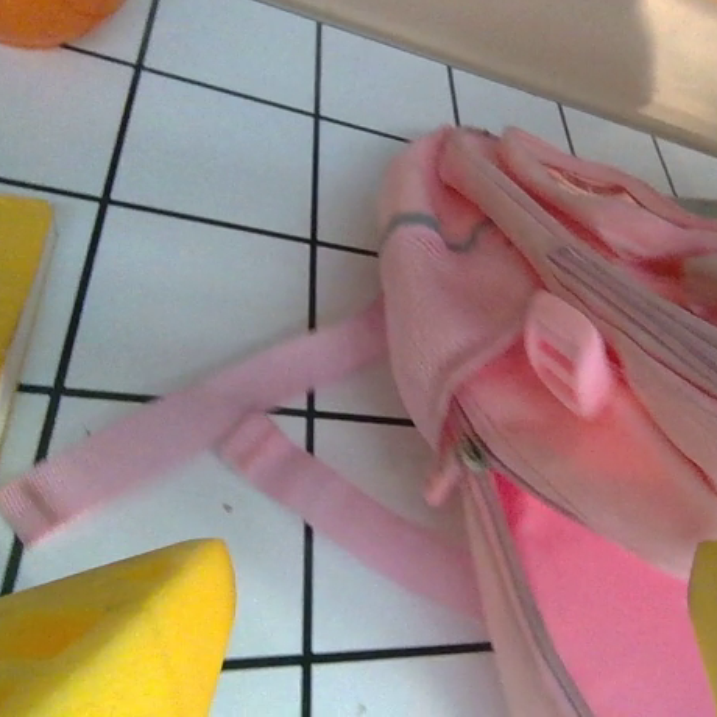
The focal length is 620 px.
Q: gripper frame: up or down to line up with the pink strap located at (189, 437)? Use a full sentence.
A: For pointing at the pink strap located at (189, 437), the required vertical shift in the end effector's frame is down.
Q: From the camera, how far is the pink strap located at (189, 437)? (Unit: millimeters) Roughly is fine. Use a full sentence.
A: From the look of it, the pink strap located at (189, 437) is 251 mm from the camera.
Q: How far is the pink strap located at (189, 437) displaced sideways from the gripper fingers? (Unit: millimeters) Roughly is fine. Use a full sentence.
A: The off-center distance of the pink strap located at (189, 437) from the gripper centerline is 109 mm left.
